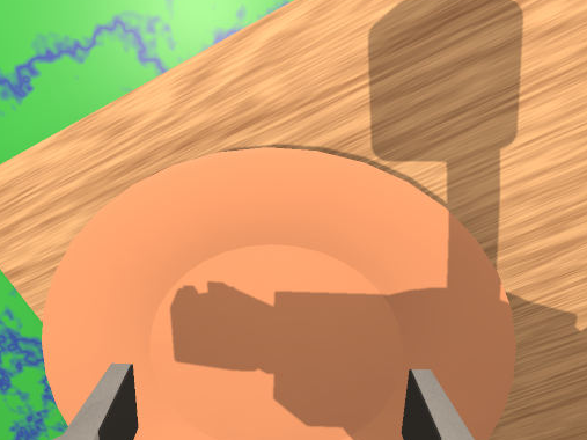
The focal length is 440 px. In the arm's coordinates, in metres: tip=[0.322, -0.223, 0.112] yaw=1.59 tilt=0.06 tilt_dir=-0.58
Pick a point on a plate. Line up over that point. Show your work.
Plate: pixel (278, 315)
Going straight down, the gripper lands at: (277, 275)
Offset right in the image ≈ 0.001 m
Offset up in the image ≈ -0.019 m
Image right, in the arm's axes = (cos(yaw), sin(yaw)) = (cos(1.59), sin(1.59)) = (-0.019, 1.000)
Image up, in the arm's axes = (-sin(yaw), cos(yaw)) = (-1.000, -0.019)
Move = offset right × image right + offset up × image up = 0.001 × (-0.019, 1.000) + (-0.019) × (-1.000, -0.019) = (0.019, 0.001) m
Target = tip + move = (0.322, -0.223) + (0.019, 0.001) = (0.341, -0.222) m
Distance to move = √(0.019² + 0.001²) = 0.019 m
Lined up before moving (within 0.02 m)? 0.019 < 0.02, so yes
